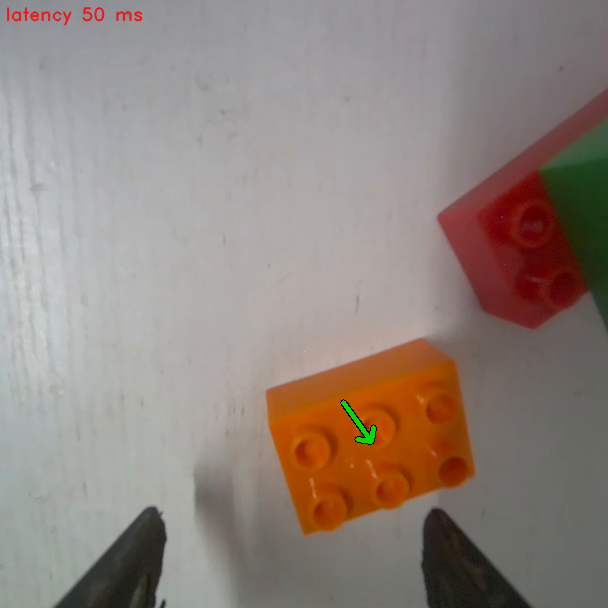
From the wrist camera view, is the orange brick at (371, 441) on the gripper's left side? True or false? False
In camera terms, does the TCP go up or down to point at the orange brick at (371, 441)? Up
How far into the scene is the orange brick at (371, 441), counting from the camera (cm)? 8.8 cm
